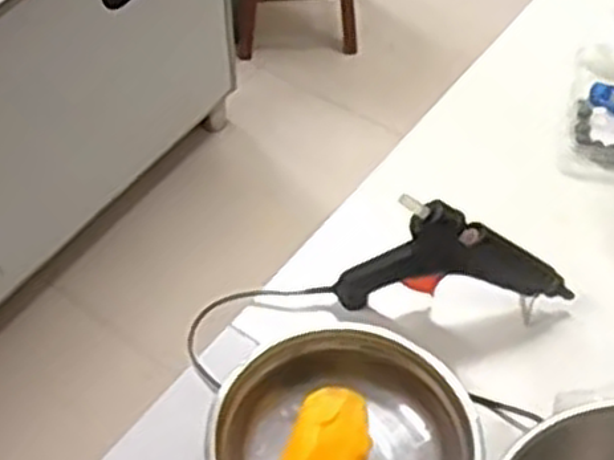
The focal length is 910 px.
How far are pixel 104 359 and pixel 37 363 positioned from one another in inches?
5.54

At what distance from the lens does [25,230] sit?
1.649m

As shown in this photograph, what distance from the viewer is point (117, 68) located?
176.4 cm

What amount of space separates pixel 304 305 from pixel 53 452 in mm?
1188

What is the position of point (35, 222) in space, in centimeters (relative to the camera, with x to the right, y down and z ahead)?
(-51.8, -1.5, 169.2)

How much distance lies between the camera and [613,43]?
1.069 m

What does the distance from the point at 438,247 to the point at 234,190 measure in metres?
1.240

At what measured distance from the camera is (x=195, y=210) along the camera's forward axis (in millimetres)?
2009

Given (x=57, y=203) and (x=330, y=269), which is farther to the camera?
(x=57, y=203)

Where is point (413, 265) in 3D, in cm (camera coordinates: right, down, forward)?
(9.7, 3.3, 85.8)

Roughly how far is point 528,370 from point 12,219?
1058mm

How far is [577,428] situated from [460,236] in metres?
0.205

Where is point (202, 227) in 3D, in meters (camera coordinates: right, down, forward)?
(-0.233, -0.006, 1.989)

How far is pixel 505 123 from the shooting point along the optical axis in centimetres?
106.0

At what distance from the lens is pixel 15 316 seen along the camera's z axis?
6.133 ft

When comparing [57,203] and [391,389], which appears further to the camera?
[57,203]

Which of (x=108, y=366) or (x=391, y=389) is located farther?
(x=108, y=366)

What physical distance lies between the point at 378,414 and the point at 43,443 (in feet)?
4.135

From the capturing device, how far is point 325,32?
7.846 ft

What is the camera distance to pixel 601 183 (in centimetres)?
100.3

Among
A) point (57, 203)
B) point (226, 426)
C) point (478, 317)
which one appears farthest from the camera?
point (57, 203)

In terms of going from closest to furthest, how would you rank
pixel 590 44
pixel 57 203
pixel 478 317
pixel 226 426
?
pixel 226 426
pixel 478 317
pixel 590 44
pixel 57 203

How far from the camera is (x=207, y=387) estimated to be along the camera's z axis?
2.773ft
